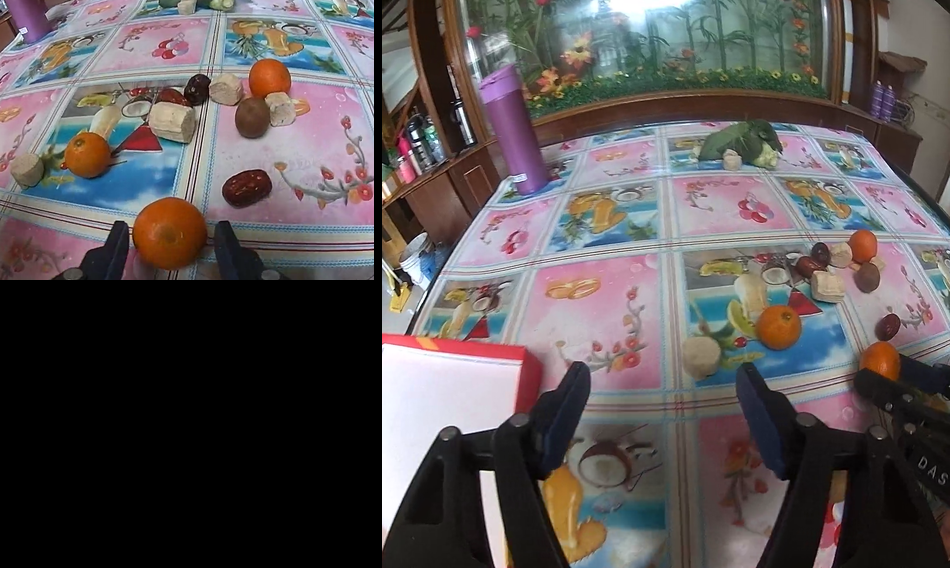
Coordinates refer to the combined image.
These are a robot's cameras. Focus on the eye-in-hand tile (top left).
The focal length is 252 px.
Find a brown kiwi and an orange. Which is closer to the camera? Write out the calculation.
Brown kiwi: pixel (252, 117), depth ≈ 14.9 cm
Orange: pixel (169, 234), depth ≈ 10.5 cm
Comparison: 10.5 < 14.9
Answer: orange
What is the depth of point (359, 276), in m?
0.10
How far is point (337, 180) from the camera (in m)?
0.13
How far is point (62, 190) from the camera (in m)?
0.17
